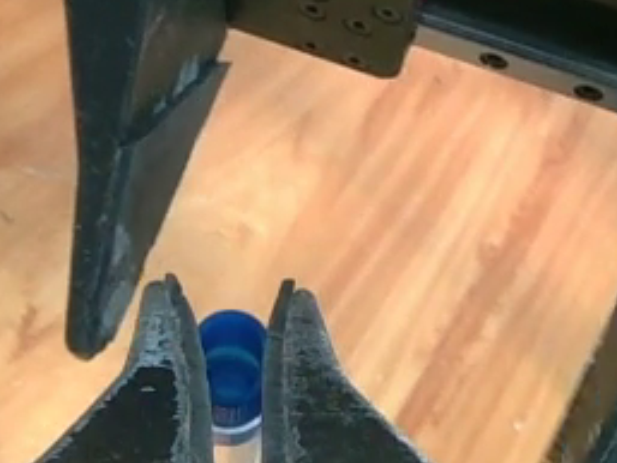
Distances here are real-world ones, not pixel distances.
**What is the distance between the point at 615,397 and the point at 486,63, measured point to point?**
About 7.5 cm

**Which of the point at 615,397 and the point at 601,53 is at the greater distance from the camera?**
The point at 601,53

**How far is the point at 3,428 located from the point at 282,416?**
About 28.1 cm

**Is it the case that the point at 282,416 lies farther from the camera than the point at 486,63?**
No

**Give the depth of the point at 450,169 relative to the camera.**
About 54.3 cm

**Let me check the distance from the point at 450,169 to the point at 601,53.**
About 33.7 cm

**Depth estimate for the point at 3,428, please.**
About 35.4 cm

